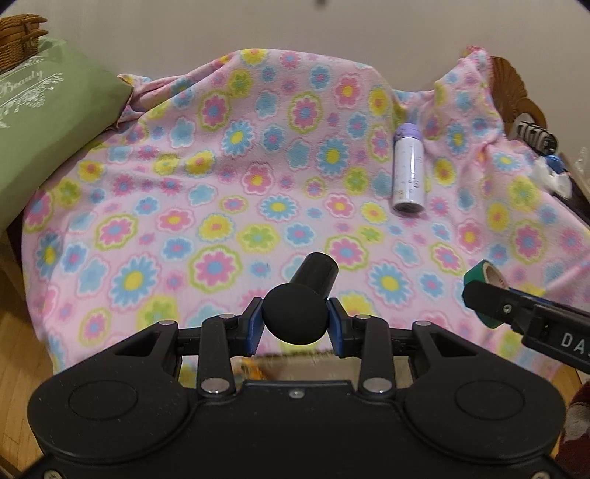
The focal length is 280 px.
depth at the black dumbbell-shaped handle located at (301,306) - 13.0 cm
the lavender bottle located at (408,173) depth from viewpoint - 48.0 cm
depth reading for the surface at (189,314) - 27.6 cm
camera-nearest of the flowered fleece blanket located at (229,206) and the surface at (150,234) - the surface at (150,234)
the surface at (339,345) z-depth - 10.5 cm
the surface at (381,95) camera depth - 47.7 cm
